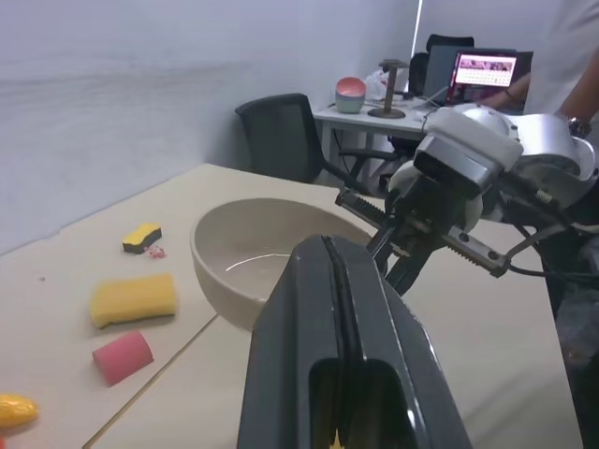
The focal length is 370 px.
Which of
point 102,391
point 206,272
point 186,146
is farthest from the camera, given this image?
point 186,146

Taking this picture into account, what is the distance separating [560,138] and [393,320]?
26.1cm

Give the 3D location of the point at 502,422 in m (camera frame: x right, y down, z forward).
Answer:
(0.187, 0.182, 0.337)

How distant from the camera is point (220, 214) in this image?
0.26 metres

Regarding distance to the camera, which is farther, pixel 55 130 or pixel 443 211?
pixel 55 130

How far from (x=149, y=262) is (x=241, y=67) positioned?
0.65 metres

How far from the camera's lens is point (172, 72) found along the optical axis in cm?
80.6

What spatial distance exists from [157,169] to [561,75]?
3.384 ft

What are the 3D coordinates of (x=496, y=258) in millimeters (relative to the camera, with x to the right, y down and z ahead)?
(119, 20, 221)

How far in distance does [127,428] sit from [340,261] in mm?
334

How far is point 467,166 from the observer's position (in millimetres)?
191

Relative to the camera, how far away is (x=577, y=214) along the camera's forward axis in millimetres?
293

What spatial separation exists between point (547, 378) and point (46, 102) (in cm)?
79.6

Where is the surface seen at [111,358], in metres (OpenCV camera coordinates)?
(-0.188, 0.133, 0.365)

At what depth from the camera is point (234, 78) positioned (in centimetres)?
97.4

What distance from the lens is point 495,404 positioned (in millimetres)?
352

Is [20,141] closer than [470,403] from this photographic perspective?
No

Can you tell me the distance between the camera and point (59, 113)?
24.32 inches

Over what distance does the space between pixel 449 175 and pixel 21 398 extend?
0.40 meters

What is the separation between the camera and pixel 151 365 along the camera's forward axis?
37.7 centimetres

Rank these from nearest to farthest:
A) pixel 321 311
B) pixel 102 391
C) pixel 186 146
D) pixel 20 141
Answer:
1. pixel 321 311
2. pixel 102 391
3. pixel 20 141
4. pixel 186 146

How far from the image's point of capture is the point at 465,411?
34.5 centimetres

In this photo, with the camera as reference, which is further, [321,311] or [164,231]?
[164,231]
